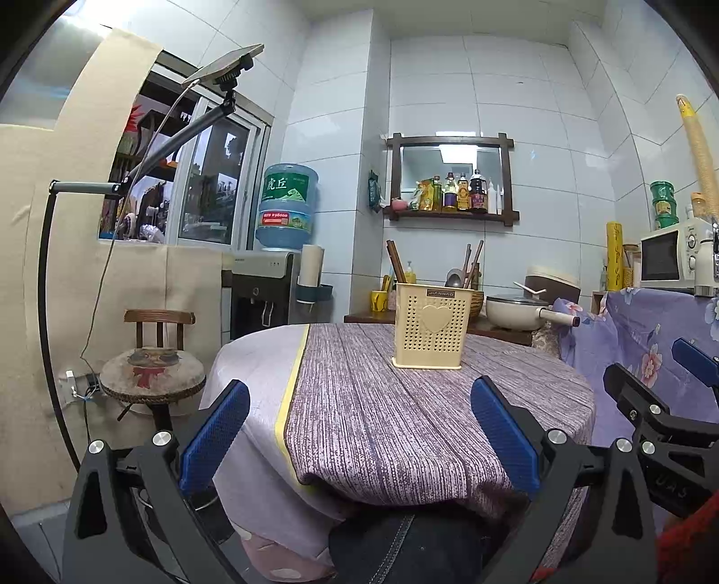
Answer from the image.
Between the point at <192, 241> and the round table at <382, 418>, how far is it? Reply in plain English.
The distance separating the round table at <382, 418> and the point at <192, 241> is roughly 1.101m.

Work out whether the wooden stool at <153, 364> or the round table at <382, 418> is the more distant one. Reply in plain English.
Ranking the wooden stool at <153, 364> and the round table at <382, 418> by depth, the farther comes out as the wooden stool.

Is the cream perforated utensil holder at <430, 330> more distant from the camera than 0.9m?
No

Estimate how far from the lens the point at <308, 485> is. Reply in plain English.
The estimated depth of the point at <308, 485> from the camera is 0.209m.

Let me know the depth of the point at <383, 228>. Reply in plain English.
The camera is separated from the point at <383, 228> by 1.590m.

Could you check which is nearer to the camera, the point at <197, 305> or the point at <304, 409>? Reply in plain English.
Comparing the point at <197, 305> with the point at <304, 409>, the nearer to the camera is the point at <304, 409>.

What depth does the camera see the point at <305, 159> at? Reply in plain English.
The z-distance from the camera to the point at <305, 159> is 1.317m.

